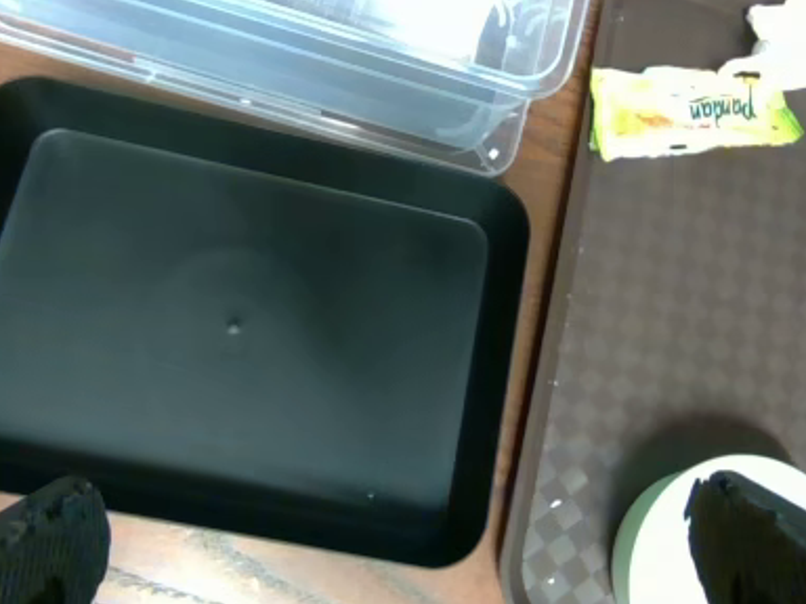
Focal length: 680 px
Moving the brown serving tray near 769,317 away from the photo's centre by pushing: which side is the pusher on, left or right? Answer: left
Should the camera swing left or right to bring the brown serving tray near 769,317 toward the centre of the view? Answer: right
